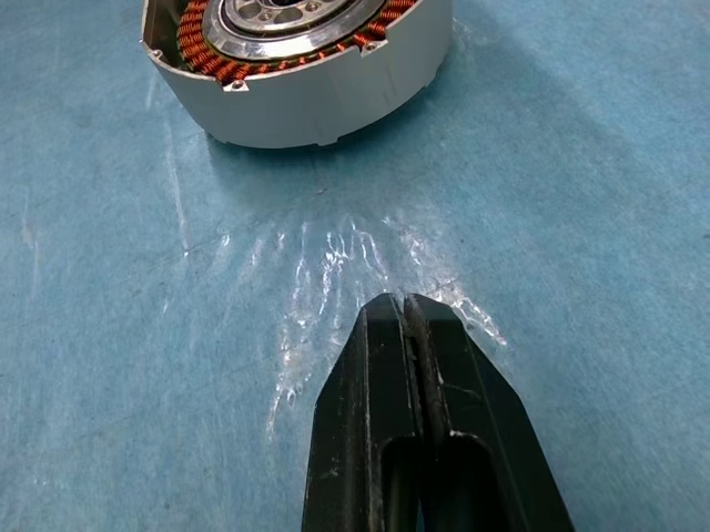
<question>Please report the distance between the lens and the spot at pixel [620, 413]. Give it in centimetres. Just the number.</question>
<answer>8.5</answer>
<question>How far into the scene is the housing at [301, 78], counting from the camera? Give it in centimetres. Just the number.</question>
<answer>10.5</answer>
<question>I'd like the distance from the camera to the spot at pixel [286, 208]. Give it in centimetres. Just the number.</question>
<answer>12.4</answer>
